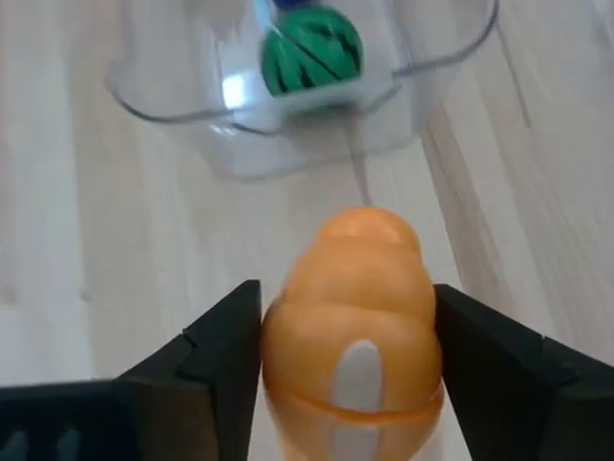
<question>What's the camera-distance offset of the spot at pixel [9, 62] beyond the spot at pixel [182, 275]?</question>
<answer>4.2 cm</answer>
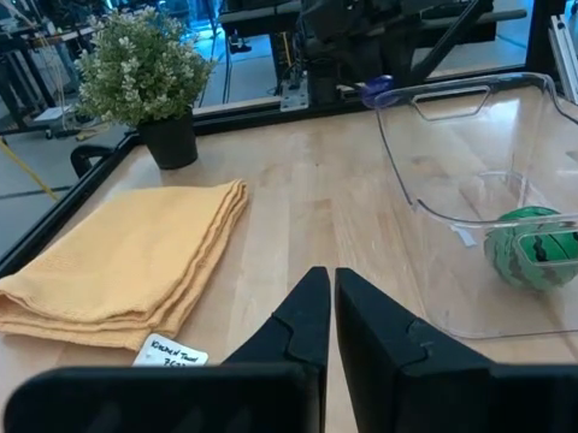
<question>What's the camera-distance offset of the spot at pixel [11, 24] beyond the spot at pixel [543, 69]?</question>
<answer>281.1 cm</answer>
